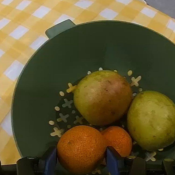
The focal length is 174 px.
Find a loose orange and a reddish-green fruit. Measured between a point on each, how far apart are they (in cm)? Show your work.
Loose orange: at (117, 140), depth: about 17.5 cm
Reddish-green fruit: at (102, 97), depth: about 17.7 cm
Difference across the image: about 4.7 cm
Depth difference = 17.7 - 17.5 = 0.2 cm
Total distance = sqrt(difference across the image^2 + depth difference^2) = sqrt(4.7^2 + 0.2^2) = 4.7 cm
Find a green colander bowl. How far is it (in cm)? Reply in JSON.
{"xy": [105, 47], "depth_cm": 20.6}
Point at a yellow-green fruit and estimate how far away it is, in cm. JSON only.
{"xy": [153, 120], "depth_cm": 16.5}
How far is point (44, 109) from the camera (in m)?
0.200
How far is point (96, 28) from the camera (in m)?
0.183
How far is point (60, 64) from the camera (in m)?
0.196
